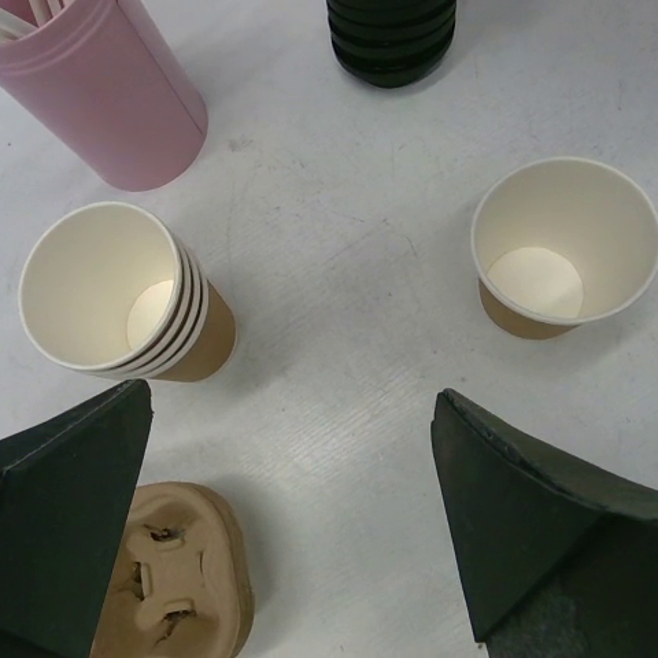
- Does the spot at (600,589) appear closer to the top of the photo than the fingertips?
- No.
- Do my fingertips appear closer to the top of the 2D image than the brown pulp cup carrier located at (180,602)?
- Yes.
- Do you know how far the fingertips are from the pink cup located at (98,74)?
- Measured at the fingertips, my distance to the pink cup located at (98,74) is 0.266m.
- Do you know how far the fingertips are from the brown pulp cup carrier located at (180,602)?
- Measured at the fingertips, my distance to the brown pulp cup carrier located at (180,602) is 0.232m.
